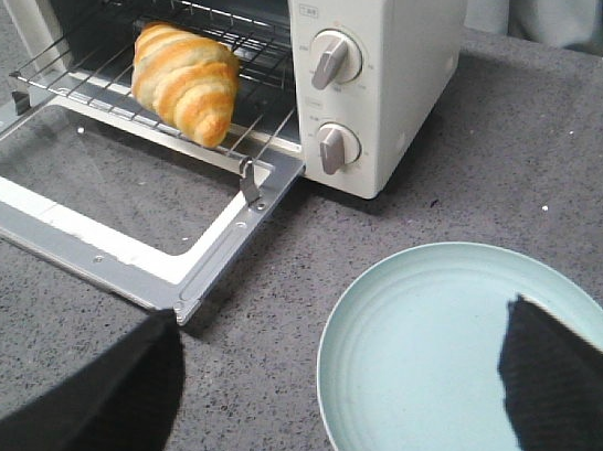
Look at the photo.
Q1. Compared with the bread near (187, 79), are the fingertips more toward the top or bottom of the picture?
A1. The fingertips are closer to the bottom edge than the bread near (187, 79).

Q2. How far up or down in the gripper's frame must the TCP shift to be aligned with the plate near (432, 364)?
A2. The gripper should go 0.159 m down.

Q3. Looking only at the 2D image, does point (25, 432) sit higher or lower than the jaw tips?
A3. In the 2D image, point (25, 432) appears lower than the jaw tips.

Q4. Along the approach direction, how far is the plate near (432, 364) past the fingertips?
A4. 0.198 m more.

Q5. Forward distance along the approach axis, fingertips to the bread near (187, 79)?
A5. Something like 0.304 m.

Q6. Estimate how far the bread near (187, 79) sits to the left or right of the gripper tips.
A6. Just about 0.114 m left.

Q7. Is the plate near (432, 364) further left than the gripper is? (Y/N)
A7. N

